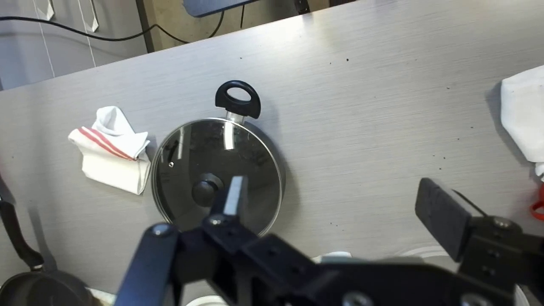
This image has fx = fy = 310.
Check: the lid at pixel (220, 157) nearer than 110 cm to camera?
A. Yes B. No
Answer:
A. Yes
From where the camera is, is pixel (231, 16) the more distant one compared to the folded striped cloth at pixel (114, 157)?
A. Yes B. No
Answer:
A. Yes
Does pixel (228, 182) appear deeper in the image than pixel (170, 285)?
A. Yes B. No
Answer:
A. Yes
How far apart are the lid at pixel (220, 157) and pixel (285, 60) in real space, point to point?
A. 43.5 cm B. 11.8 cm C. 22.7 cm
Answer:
C. 22.7 cm
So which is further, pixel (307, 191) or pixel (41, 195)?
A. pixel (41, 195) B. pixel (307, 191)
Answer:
A. pixel (41, 195)
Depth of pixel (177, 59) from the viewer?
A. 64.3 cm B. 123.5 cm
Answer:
A. 64.3 cm
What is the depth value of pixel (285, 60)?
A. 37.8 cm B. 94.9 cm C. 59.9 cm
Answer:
C. 59.9 cm
